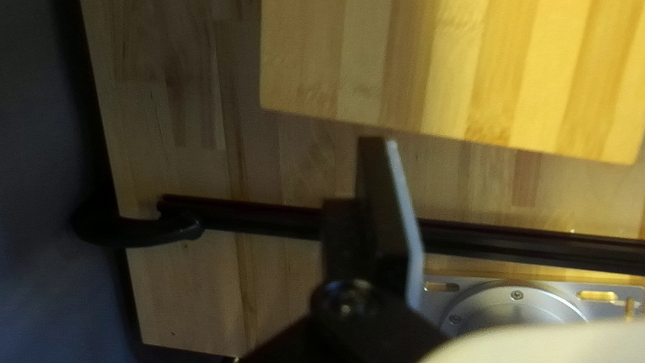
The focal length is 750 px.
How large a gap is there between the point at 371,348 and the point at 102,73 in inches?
21.47

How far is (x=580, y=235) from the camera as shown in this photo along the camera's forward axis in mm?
562

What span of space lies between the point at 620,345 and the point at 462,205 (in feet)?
1.656

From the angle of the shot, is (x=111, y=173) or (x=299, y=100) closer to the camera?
(x=299, y=100)

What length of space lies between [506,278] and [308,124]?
0.201 metres

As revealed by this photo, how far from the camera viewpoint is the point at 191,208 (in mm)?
617

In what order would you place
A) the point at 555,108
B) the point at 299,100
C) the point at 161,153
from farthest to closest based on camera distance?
1. the point at 161,153
2. the point at 299,100
3. the point at 555,108

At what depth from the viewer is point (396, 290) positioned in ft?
0.359

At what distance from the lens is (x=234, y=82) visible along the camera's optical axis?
0.569m

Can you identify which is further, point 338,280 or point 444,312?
point 444,312

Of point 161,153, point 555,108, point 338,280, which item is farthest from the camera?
point 161,153

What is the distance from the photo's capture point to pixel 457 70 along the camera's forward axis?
0.362 metres

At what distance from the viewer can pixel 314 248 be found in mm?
626

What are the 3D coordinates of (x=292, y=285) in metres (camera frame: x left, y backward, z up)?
(0.028, -0.652, -0.091)

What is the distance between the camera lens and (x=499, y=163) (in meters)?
0.553

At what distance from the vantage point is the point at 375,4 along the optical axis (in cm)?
35.5

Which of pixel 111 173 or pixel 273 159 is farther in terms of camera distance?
pixel 111 173

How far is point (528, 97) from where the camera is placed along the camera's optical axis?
360mm

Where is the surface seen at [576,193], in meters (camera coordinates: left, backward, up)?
(-0.186, -0.551, -0.008)

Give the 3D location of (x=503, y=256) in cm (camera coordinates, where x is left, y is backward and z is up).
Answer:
(-13.9, -57.2, -5.7)

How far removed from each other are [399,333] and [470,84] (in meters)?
0.282

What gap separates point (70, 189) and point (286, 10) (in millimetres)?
333

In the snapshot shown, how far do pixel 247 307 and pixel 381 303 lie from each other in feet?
1.929
